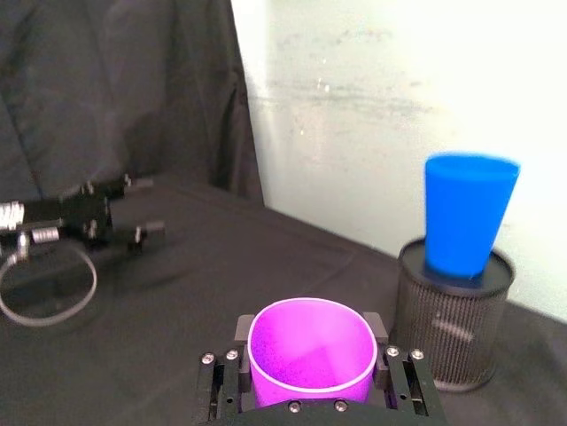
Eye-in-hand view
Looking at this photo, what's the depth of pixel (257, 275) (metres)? 0.447 metres.
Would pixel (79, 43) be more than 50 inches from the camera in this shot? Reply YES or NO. NO.
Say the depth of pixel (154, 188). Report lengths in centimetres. 77.7 centimetres.
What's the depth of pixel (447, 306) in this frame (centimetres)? 25.2 centimetres.
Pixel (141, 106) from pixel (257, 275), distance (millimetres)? 552 millimetres.
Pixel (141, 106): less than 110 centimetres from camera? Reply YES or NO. YES.
